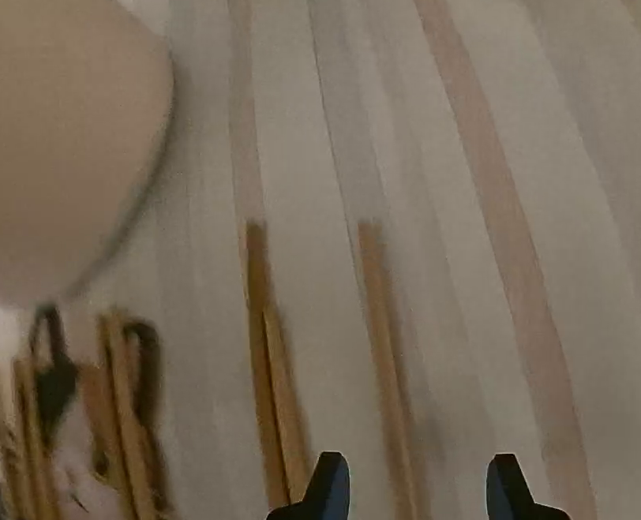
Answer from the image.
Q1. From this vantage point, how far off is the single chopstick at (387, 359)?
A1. 18.6 cm

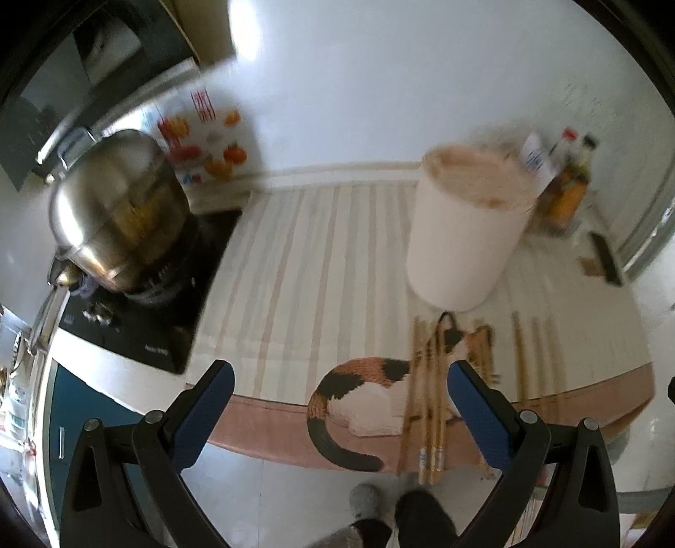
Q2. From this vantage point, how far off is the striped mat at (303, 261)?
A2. 44.7 cm

